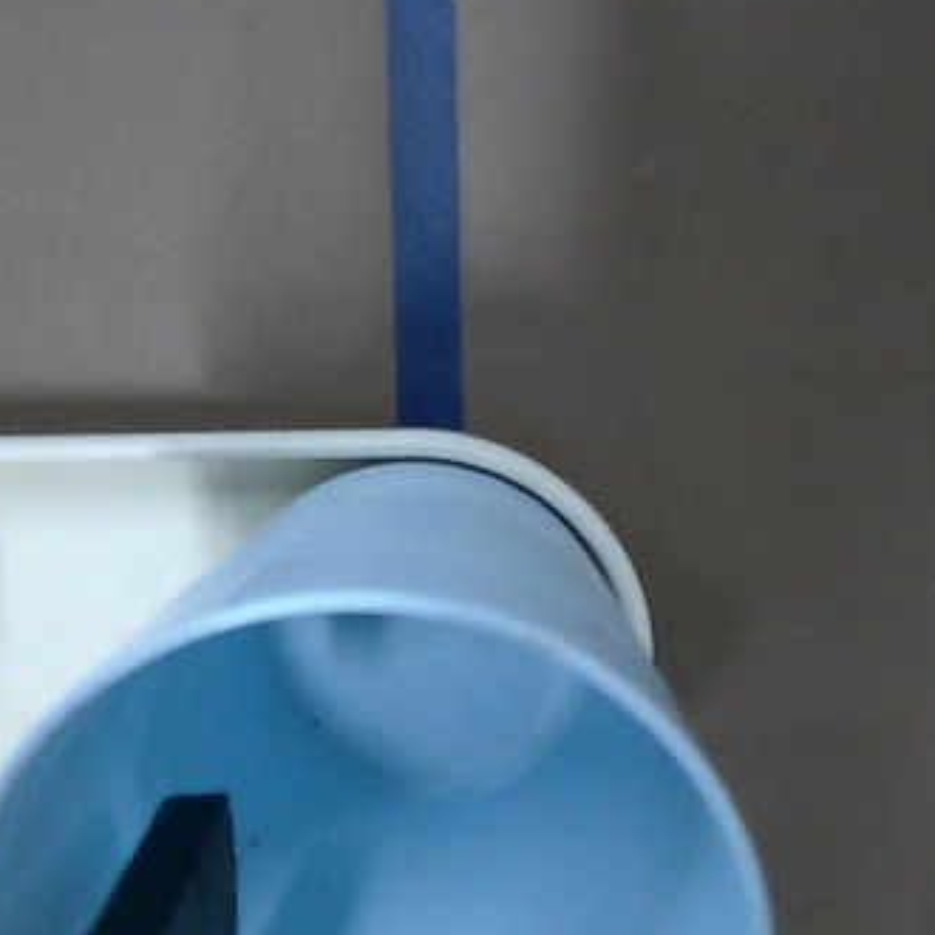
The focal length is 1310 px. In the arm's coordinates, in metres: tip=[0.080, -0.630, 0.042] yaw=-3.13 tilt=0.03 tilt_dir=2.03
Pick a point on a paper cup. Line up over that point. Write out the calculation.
Paper cup: at (491, 837)
Going straight down, the gripper lands at: (616, 756)
Offset right in the picture ≈ -0.017 m
Offset up in the picture ≈ -0.018 m
Picture right, in the arm's axes = (cos(yaw), sin(yaw)) = (cos(-3.13), sin(-3.13)) = (-1.000, -0.012)
Picture up, in the arm's axes = (-sin(yaw), cos(yaw)) = (0.012, -1.000)
Move = offset right × picture right + offset up × picture up = -0.017 × (-1.000, -0.012) + (-0.018) × (0.012, -1.000) = (0.017, 0.018) m
Goal = tip + move = (0.080, -0.630) + (0.017, 0.018) = (0.097, -0.612) m
Length of the move = √(0.017² + 0.018²) = 0.025 m
Lined up before moving (within 0.02 m)? 0.025 ≥ 0.02, so no
